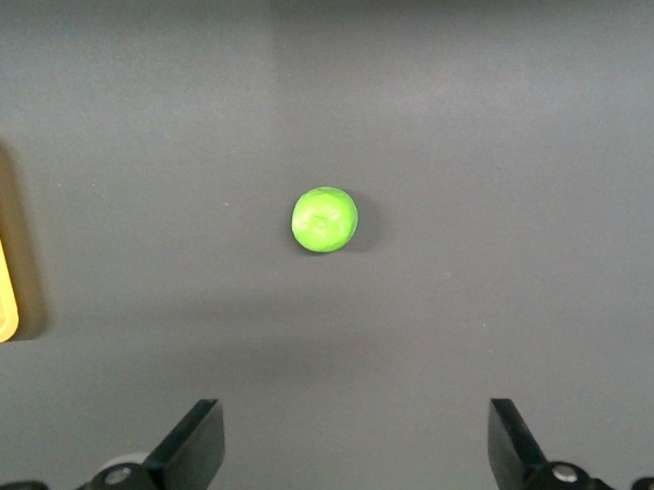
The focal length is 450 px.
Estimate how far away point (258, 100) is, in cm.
53.5
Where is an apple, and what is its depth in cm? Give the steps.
Position in the image: (325, 219)
Edges: (291, 219), (357, 219)
Size in the image = 357 - 291 = 66 px
Actual size ~ 7.5 cm
Distance from the camera = focal length * actual size / size in the image = 450 * 7.5 / 66 = 51.1 cm
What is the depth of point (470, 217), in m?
0.57
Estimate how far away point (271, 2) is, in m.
0.51
